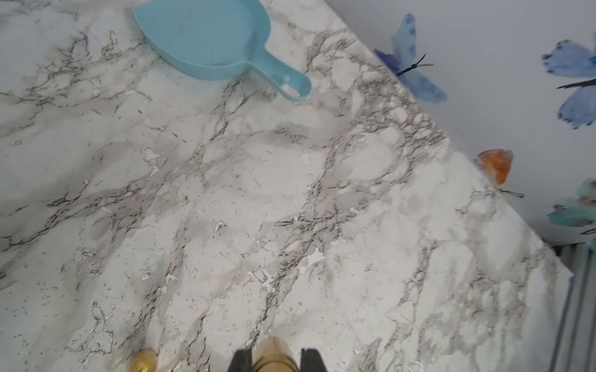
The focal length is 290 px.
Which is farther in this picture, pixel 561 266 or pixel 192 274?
pixel 561 266

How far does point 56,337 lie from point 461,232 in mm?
450

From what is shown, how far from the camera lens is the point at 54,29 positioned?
26.8 cm

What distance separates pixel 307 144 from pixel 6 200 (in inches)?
11.22

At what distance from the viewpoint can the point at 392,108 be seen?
0.430 m

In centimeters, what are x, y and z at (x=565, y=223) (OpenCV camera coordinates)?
(42.8, 5.9, 50.6)

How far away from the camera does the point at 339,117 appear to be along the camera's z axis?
38.2 centimetres

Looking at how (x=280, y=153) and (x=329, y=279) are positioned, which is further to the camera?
(x=280, y=153)

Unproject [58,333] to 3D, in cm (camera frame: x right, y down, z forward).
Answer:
(-17.9, 10.3, 19.2)

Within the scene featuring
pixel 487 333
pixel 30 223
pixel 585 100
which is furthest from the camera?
pixel 585 100

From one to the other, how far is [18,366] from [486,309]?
47.2cm

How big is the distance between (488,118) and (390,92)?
172 millimetres

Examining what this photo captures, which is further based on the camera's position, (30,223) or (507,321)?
(507,321)

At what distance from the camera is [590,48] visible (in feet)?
1.258

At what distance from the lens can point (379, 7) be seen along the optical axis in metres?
0.491

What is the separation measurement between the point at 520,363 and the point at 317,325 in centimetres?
27.6

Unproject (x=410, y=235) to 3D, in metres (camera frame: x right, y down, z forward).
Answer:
(0.135, 0.058, 0.364)

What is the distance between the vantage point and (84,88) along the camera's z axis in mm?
260

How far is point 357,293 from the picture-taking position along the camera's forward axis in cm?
30.7

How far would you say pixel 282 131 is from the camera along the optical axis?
33.7 centimetres

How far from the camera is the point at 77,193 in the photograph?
0.228 m

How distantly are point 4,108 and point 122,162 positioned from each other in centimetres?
10.4

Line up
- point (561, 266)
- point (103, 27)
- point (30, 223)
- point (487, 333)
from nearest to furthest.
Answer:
1. point (30, 223)
2. point (103, 27)
3. point (487, 333)
4. point (561, 266)
